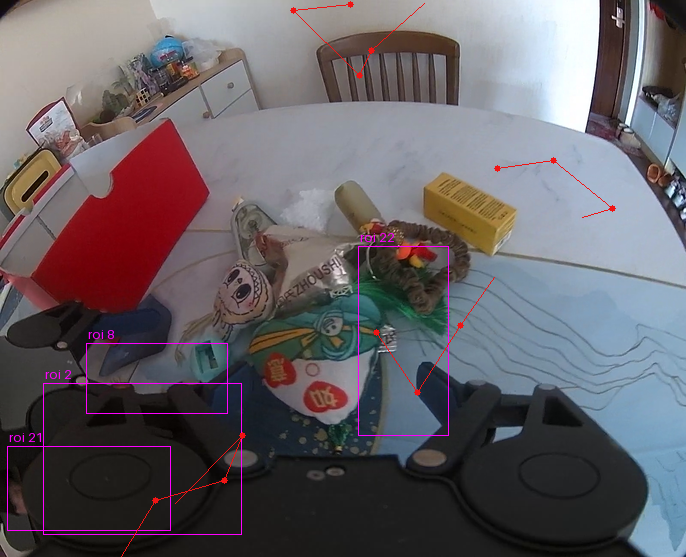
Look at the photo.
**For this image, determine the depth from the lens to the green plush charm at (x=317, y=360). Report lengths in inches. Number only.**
6.1

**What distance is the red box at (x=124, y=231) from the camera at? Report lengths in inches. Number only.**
9.4

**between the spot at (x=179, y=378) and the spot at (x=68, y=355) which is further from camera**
spot at (x=179, y=378)

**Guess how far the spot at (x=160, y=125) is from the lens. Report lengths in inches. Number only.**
9.9

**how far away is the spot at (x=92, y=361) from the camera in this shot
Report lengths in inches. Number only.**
9.2

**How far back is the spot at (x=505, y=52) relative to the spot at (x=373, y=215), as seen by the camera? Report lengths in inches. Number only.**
19.0

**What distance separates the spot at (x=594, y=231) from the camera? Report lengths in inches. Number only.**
8.6

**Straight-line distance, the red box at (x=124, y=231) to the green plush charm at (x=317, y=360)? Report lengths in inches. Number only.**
8.5

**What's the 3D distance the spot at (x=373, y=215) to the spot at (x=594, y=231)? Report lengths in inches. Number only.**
8.3

